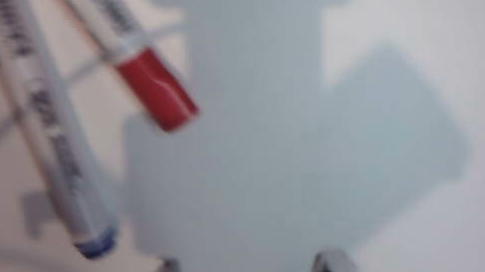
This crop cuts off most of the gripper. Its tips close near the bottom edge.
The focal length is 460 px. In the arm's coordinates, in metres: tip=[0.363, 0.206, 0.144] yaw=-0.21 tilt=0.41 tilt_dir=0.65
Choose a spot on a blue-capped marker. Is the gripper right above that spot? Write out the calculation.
Blue-capped marker: at (5, 19)
Where the gripper would land: (206, 114)
Gap right in the image ≈ -0.066 m
Gap up in the image ≈ 0.041 m
Image right, in the arm's axes = (cos(yaw), sin(yaw)) = (cos(-0.21), sin(-0.21)) = (0.978, -0.208)
Image up, in the arm's axes = (-sin(yaw), cos(yaw)) = (0.208, 0.978)
Move = gap right × image right + gap up × image up = -0.066 × (0.978, -0.208) + 0.041 × (0.208, 0.978) = (-0.056, 0.054) m
Target = tip + move = (0.363, 0.206) + (-0.056, 0.054) = (0.307, 0.260) m
Length of the move = √((-0.056)² + 0.054²) = 0.078 m
Lined up (within 0.02 m)? 0.078 ≥ 0.02, so no
